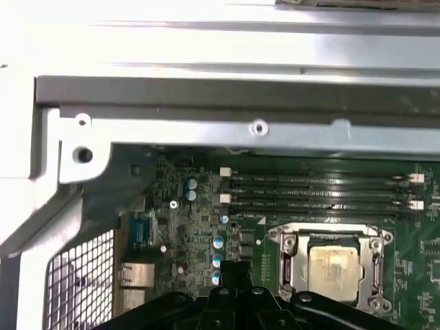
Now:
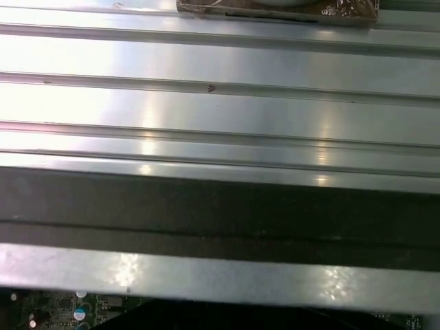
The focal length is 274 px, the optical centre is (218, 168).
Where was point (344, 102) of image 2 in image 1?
[419, 79]
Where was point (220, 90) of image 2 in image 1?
[309, 72]
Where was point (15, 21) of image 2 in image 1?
[132, 16]
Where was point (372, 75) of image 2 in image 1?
out of view
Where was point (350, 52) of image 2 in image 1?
[425, 35]
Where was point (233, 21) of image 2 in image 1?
[322, 11]
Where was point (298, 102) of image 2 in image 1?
[380, 80]
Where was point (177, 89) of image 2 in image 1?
[276, 72]
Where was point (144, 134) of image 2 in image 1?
hidden
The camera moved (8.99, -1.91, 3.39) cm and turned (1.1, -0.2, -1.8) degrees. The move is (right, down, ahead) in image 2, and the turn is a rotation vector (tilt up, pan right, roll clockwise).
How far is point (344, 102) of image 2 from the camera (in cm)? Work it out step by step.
Match in image 1: (419, 79)
Lens distortion: small
Without the rotation = (419, 79) rotated by (-1.1, 0.2, 1.8) degrees = (422, 91)
Shift in x = 422 - 344 = 78 px
Pixels from centre = 422 - 218 = 204 px
Depth = (focal length * move right - pixels from centre * move ahead) / shift = (274 * 8.99 - 204 * 3.39) / 78 = (2463.26 - 691.56) / 78 = 1771.7 / 78 = 22.7 cm
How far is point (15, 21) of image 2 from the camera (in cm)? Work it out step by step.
Match in image 1: (132, 16)
Lens distortion: small
Without the rotation = (132, 16) rotated by (-1.1, 0.2, 1.8) degrees = (139, 20)
Shift in x = 139 - 15 = 124 px
Pixels from centre = 139 - 218 = -79 px
Depth = (focal length * move right - pixels from centre * move ahead) / shift = (274 * 8.99 - (-79) * 3.39) / 124 = (2463.26 - (-267.81)) / 124 = 2731.07 / 124 = 22.0 cm
